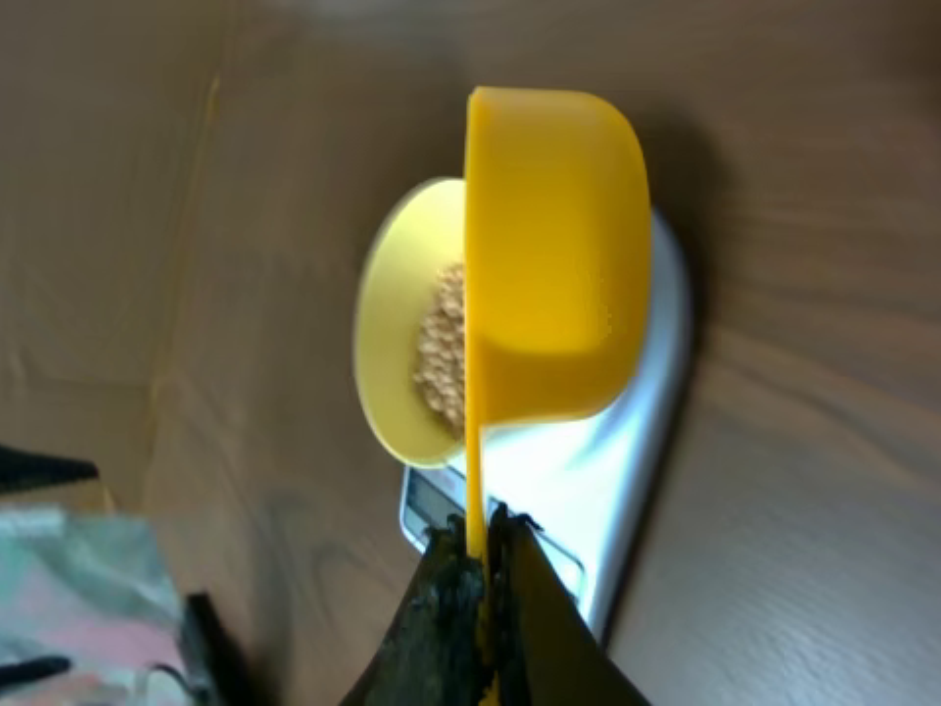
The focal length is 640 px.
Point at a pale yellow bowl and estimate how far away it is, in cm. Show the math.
Pixel: (416, 248)
Edge pixels: (407, 461), (409, 195)
Size in pixels = sqrt((409 - 407)^2 + (461 - 195)^2) = 266 px
Actual size ≈ 11.9 cm
Depth = focal length * actual size / size in pixels = 640 * 11.9 / 266 = 28.6 cm
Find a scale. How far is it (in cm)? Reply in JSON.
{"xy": [569, 469], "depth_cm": 27.4}
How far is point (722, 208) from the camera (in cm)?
25.8
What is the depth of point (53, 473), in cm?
34.0
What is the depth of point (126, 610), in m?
1.047
